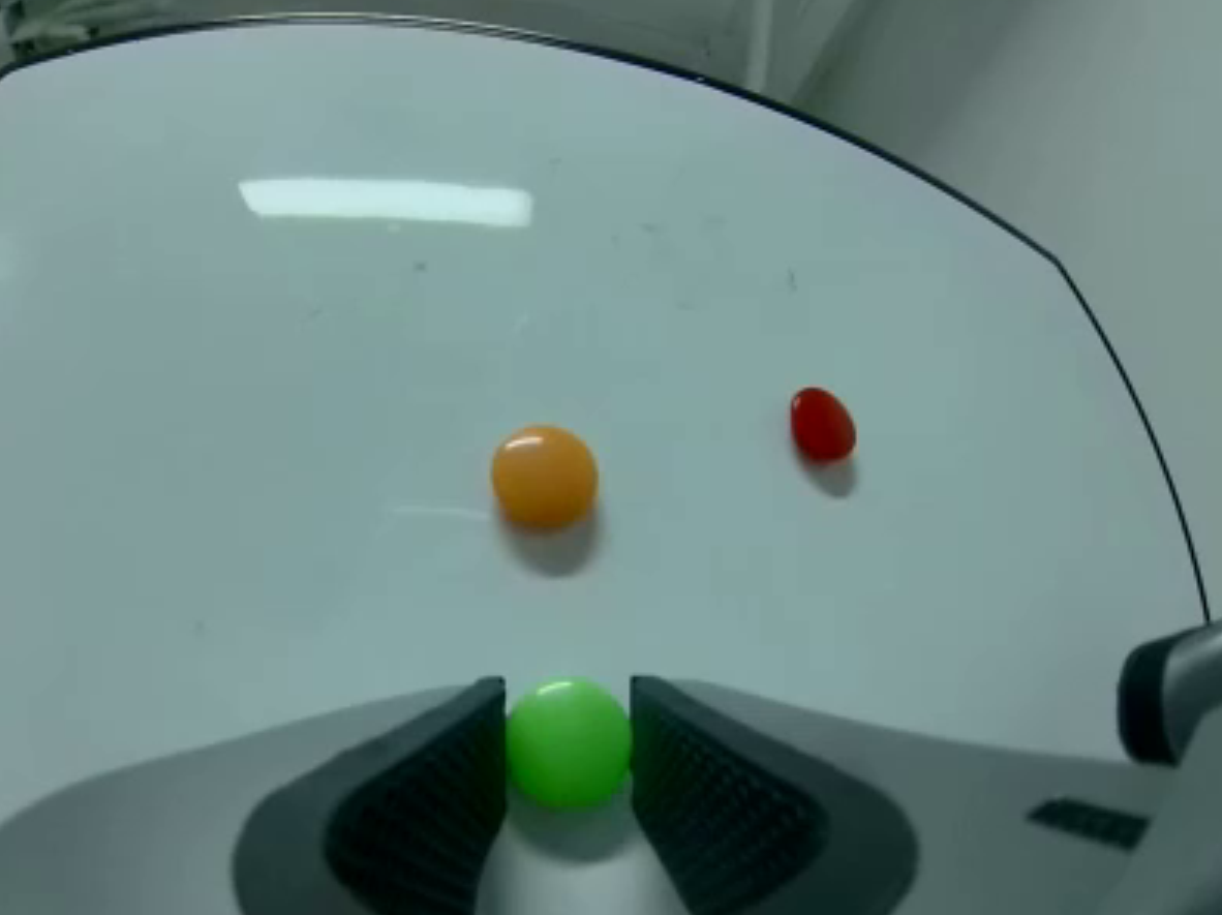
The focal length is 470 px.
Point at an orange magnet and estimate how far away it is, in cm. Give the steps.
Location: (544, 479)
Edges: (491, 477), (597, 477)
Size in the image = 597 - 491 = 106 px
Physical size ≈ 2.8 cm
Distance from the camera = focal length × physical size / size in the image = 470 × 2.8 / 106 = 12.4 cm
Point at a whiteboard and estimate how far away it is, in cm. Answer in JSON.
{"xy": [345, 364], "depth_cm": 13.4}
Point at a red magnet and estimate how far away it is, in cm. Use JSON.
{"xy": [820, 423], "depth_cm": 15.4}
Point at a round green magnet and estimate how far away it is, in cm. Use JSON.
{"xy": [572, 739], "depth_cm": 9.8}
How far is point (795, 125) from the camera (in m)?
0.311
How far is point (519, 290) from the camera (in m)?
0.161
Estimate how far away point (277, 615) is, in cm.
10.0
